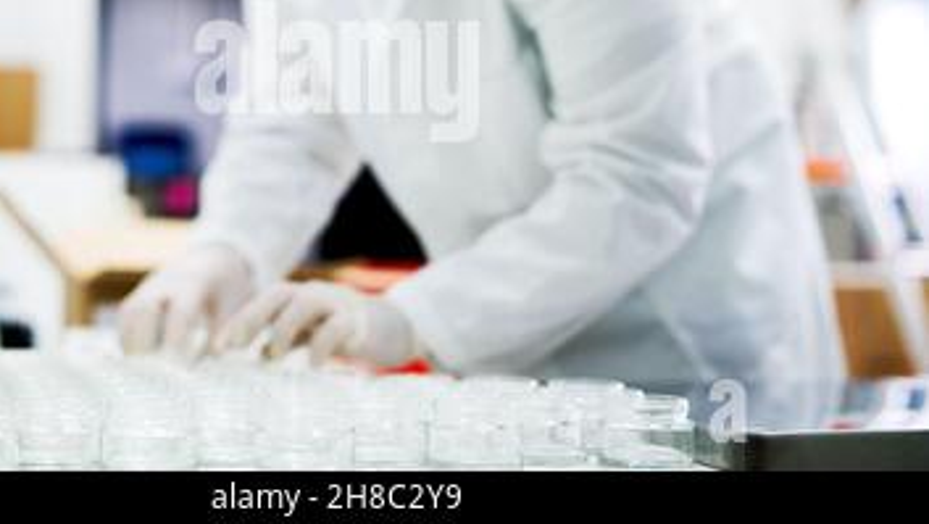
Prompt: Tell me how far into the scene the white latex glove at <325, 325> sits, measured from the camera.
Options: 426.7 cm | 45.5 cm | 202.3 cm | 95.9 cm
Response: 202.3 cm

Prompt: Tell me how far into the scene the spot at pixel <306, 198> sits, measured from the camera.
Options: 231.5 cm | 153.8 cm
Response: 231.5 cm

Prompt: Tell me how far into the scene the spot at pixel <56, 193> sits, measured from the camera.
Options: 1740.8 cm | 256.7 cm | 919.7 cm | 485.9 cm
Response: 256.7 cm

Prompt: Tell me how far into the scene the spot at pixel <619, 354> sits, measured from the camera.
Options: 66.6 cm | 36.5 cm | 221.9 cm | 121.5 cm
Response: 221.9 cm

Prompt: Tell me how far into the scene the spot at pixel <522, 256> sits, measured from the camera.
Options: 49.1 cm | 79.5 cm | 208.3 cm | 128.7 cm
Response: 208.3 cm

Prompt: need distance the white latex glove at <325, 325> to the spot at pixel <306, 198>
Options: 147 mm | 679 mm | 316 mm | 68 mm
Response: 316 mm

